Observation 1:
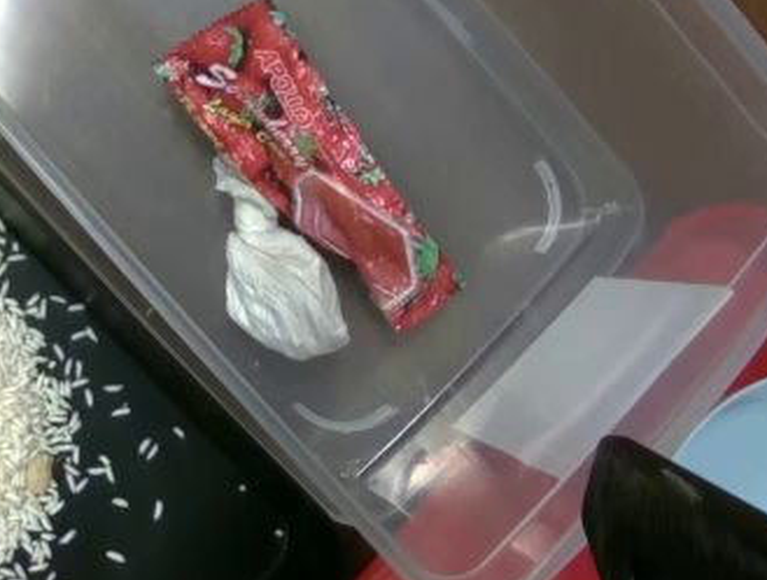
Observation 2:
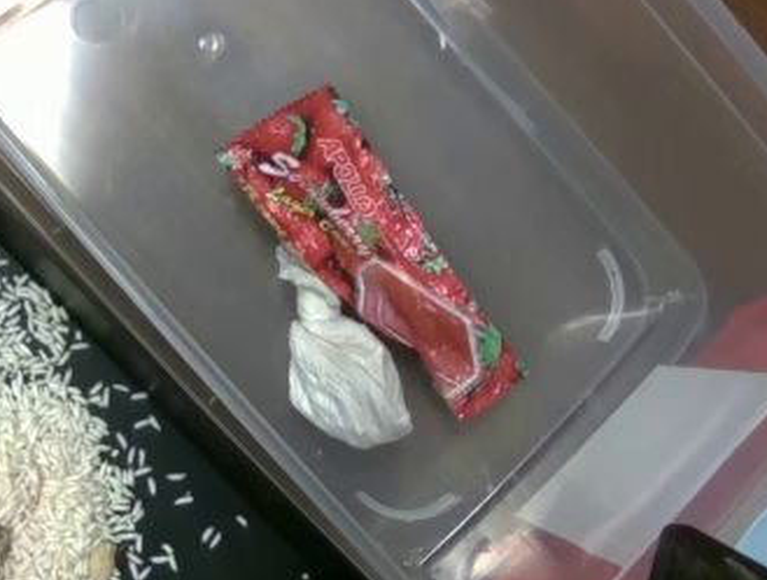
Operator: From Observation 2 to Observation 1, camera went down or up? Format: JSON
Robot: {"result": "down"}
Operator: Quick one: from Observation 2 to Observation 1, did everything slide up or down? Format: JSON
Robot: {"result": "up"}
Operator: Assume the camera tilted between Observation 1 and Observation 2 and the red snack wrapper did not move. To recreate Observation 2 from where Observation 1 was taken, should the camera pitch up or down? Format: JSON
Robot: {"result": "up"}
